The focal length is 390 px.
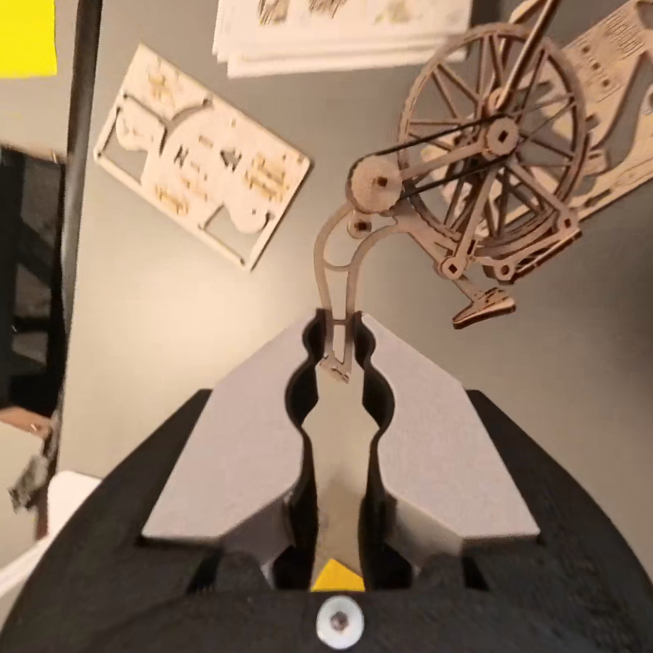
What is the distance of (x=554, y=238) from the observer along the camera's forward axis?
136 mm

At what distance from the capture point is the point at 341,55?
0.897 ft

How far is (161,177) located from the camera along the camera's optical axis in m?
0.32

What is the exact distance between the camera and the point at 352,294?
5.49 inches

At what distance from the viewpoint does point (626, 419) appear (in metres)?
0.23

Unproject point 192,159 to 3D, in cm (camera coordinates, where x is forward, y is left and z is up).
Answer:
(30.9, 9.9, 12.3)

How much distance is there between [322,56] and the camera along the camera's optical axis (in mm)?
277

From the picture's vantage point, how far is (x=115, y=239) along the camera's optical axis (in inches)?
13.29

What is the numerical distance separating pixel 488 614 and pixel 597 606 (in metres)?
0.02

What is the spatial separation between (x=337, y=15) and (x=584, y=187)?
0.18 meters

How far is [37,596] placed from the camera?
0.06m

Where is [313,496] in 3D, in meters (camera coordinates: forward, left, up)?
(0.261, 0.008, -0.117)

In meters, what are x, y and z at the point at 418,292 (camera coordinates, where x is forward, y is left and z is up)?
(0.265, -0.063, 0.022)

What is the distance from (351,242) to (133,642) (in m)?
0.25

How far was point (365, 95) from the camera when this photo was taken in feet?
0.89

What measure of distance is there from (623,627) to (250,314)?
0.28 metres
